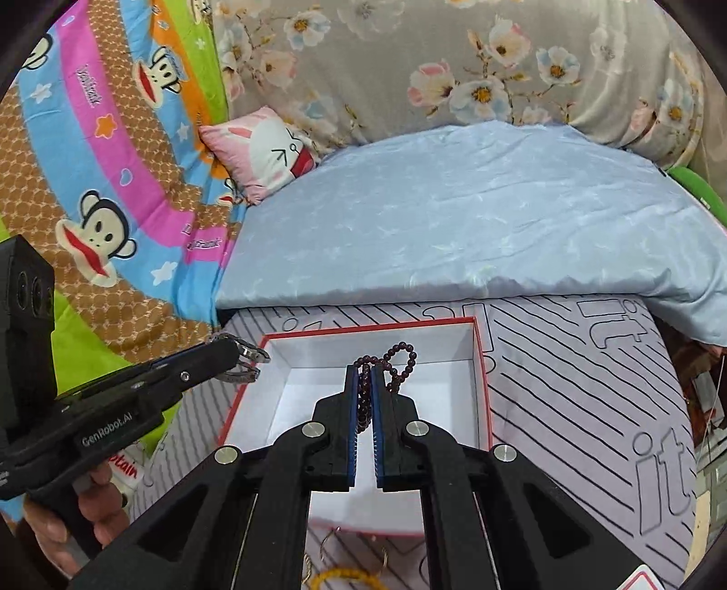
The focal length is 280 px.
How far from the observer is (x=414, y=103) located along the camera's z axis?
0.798 meters

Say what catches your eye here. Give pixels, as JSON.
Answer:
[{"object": "dark red bead bracelet", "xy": [400, 363]}, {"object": "colourful monkey blanket", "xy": [113, 204]}, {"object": "red box", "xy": [363, 326]}]

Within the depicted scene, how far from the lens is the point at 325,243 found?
1.604ft

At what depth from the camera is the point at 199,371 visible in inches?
5.05

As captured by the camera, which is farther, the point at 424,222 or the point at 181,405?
the point at 424,222

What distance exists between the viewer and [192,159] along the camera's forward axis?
650 millimetres

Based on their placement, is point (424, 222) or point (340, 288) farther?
point (424, 222)

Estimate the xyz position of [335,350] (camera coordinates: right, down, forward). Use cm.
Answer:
(-3.2, 4.9, 30.4)

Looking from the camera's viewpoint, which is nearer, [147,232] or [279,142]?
[147,232]

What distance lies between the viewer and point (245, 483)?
5.7 cm

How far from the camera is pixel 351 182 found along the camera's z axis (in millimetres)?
704

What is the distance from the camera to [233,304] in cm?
45.8

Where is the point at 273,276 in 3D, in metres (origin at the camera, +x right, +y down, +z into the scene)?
(-0.154, -0.050, 0.458)

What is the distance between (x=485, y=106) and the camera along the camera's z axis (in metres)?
0.743

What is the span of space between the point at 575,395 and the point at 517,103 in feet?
3.238

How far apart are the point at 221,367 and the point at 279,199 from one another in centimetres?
75.6

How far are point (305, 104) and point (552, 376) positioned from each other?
43.83 inches

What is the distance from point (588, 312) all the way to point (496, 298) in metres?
0.127
